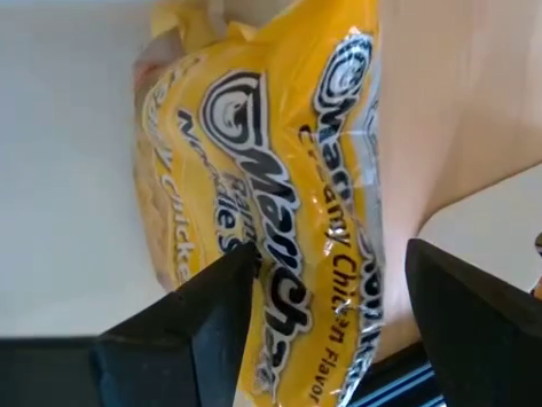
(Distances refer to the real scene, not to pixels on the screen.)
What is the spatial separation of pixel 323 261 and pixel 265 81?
4.6 cm

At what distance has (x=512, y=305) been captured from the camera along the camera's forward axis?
0.212 feet

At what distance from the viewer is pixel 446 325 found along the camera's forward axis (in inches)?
3.16

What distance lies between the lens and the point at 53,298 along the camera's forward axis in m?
0.174

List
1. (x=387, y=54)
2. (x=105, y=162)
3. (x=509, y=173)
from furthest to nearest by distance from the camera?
(x=509, y=173), (x=387, y=54), (x=105, y=162)

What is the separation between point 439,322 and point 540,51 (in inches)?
8.69

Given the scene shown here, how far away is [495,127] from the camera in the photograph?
0.753ft

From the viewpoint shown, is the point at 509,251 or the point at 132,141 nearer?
the point at 132,141

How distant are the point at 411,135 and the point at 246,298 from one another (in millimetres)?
157

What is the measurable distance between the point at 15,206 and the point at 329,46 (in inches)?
5.54

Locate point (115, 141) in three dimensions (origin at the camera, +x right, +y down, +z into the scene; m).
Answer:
(-0.064, -0.026, 0.157)

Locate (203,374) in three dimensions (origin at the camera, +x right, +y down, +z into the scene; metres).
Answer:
(-0.012, 0.029, 0.065)

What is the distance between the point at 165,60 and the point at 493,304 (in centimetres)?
12.7

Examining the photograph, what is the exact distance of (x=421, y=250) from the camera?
0.313 feet

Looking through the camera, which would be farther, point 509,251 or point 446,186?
point 446,186

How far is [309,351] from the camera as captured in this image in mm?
100

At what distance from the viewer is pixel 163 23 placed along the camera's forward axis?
0.141 meters

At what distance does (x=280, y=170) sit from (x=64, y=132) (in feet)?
0.341

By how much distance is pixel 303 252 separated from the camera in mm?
94

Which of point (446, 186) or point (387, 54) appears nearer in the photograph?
point (387, 54)

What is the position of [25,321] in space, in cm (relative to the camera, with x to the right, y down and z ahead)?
(-11.1, 5.3, 17.4)

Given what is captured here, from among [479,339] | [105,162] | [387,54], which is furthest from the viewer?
[387,54]

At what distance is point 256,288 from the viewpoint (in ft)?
0.341
